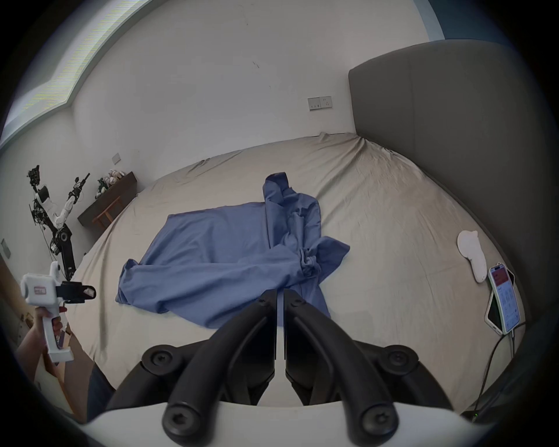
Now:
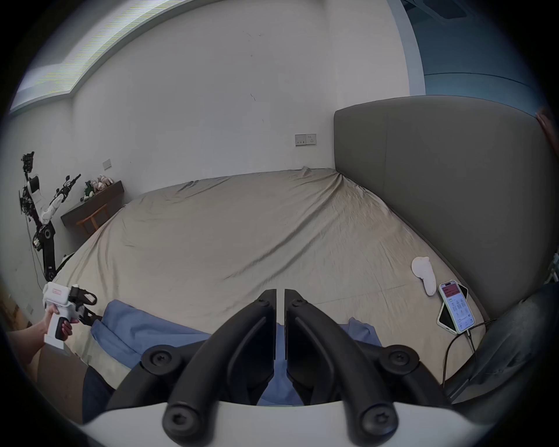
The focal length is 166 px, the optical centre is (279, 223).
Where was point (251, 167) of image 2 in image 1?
[264, 137]
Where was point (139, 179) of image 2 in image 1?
[149, 167]
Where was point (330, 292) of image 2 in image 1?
[361, 278]
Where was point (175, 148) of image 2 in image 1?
[181, 129]
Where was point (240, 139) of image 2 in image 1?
[249, 109]
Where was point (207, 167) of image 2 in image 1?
[217, 143]
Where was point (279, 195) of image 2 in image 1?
[295, 162]
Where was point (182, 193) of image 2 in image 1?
[192, 173]
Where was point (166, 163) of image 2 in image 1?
[174, 146]
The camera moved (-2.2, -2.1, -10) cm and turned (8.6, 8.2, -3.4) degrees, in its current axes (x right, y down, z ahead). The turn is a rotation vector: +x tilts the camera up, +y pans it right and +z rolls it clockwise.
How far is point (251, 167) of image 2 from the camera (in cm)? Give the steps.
Same point in image 1: (264, 137)
Lens distortion: too large to triangulate
Estimated depth ~ 134.0 cm
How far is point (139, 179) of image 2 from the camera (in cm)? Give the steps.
Same point in image 1: (149, 167)
Lens distortion: too large to triangulate
Estimated depth ~ 128.8 cm
